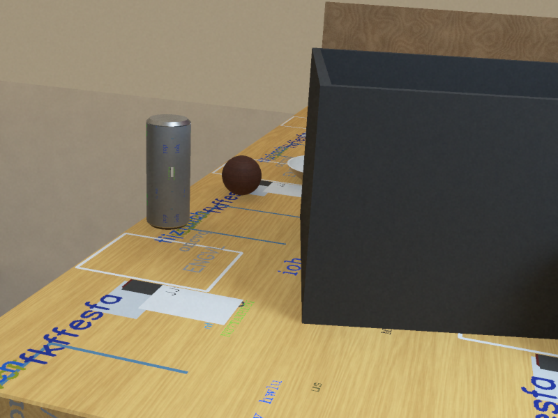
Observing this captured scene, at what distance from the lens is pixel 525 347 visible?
61.5 cm

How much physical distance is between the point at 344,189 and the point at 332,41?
126.1cm

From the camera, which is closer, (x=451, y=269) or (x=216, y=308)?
(x=451, y=269)

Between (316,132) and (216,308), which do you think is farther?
(216,308)

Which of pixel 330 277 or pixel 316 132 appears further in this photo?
pixel 330 277

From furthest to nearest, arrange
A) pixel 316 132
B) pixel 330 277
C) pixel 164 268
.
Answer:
1. pixel 164 268
2. pixel 330 277
3. pixel 316 132

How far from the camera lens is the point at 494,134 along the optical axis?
57.1 cm

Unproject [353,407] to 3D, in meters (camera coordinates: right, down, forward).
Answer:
(0.056, 0.150, 0.514)

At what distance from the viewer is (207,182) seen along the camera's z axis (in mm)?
1029

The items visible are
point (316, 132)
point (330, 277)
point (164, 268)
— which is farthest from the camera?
point (164, 268)

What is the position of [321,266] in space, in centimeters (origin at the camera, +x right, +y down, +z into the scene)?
(3.8, 5.2, 61.4)

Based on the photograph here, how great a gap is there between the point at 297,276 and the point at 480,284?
0.650 ft

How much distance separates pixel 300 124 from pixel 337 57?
0.63m

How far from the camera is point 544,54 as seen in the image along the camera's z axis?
5.403ft

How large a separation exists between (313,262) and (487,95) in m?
0.20

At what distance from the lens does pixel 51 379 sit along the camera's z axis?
20.74 inches

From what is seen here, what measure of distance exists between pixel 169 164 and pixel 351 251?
291 millimetres

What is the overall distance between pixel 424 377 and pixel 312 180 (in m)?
0.19

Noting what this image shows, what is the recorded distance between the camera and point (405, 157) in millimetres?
579

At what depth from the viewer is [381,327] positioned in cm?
63.3

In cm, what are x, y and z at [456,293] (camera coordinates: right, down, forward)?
(16.1, 7.7, 62.0)

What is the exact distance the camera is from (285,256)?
78.2 cm

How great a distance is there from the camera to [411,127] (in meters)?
0.57
